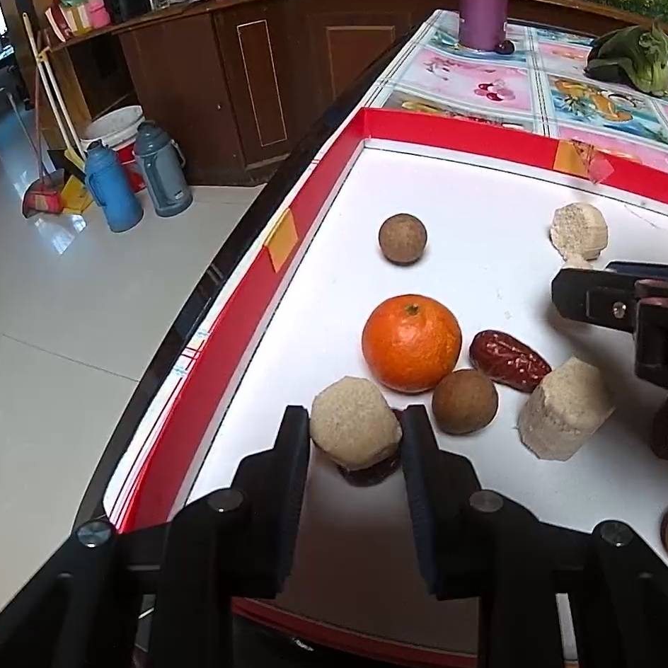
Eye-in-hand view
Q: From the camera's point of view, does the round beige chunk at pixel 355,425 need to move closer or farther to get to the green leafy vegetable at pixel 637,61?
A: farther
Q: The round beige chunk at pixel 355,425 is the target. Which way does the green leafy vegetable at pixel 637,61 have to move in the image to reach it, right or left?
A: left
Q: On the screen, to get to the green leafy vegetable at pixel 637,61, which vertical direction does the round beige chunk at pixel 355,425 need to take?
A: up
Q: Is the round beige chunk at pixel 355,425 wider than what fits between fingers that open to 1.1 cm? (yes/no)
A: yes
